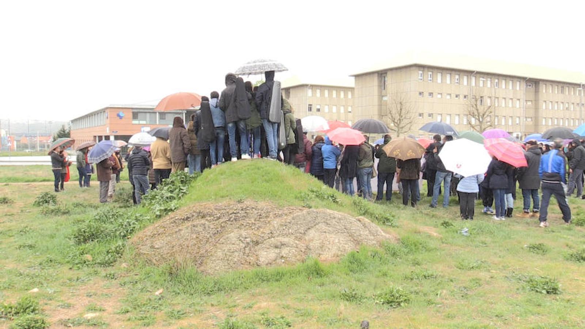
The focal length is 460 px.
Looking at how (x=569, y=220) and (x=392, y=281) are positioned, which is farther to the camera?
(x=569, y=220)

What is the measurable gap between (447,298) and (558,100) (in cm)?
7573

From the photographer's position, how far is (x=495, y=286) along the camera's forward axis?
6438 mm

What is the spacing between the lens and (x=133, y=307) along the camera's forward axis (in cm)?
590

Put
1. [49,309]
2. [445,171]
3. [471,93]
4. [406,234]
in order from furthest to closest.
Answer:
[471,93], [445,171], [406,234], [49,309]

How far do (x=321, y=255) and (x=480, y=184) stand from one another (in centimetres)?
736

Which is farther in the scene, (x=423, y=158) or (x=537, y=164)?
(x=423, y=158)

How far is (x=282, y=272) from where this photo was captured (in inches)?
269

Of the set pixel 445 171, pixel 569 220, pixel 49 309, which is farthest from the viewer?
pixel 445 171

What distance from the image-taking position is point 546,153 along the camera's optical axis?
10.9 metres

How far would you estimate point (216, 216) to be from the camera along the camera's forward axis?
7992mm

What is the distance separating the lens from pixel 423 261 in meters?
7.64

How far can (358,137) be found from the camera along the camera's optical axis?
42.4 feet

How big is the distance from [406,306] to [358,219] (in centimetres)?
307

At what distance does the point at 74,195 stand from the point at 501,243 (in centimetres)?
1417

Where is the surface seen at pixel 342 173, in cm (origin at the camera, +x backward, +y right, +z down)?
(-1345, 147, 27)

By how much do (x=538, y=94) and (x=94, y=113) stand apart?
65.6 m

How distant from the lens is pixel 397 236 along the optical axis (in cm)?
862

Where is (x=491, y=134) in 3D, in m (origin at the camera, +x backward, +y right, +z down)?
(-17.75, 7.67, -1.16)

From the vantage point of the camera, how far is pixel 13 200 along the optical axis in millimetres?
15719

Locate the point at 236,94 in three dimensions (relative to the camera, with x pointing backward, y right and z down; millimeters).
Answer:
(-9891, -1209, -1511)

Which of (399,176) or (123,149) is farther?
(123,149)

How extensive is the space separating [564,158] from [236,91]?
767 centimetres
